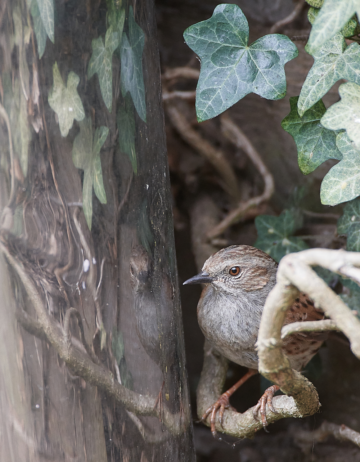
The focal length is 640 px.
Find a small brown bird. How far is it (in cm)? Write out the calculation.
Pixel: (243, 317)
Opposite edges: (232, 245), (265, 429)
Span in the image = √((265 - 232)² + (429 - 245)²) = 187 px
Actual span ≈ 7.8 cm
Depth = focal length × actual span / span in the image = 640 × 7.8 / 187 = 26.7 cm
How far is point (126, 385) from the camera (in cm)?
19.5
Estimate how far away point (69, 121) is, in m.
0.185
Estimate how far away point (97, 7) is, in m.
0.188
